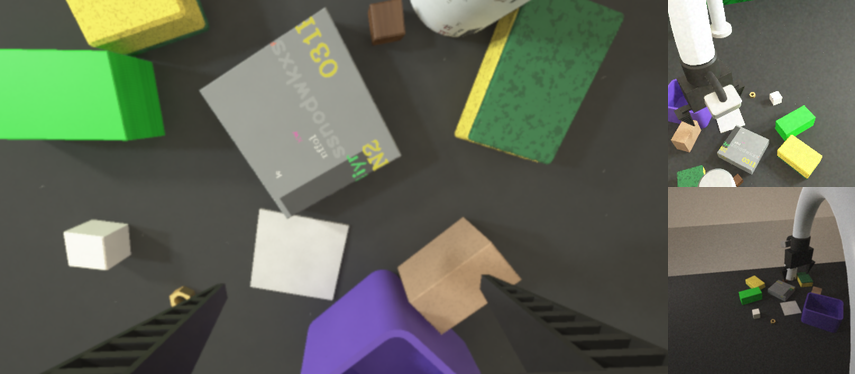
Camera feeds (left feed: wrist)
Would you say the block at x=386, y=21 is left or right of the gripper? Right.
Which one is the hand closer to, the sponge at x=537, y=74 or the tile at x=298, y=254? The tile.
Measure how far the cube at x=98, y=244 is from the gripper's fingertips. 19.9 cm.
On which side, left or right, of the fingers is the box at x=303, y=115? Left.
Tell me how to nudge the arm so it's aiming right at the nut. 13.7 cm left, then 7.4 cm down.
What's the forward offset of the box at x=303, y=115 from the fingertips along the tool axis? 9.0 cm.
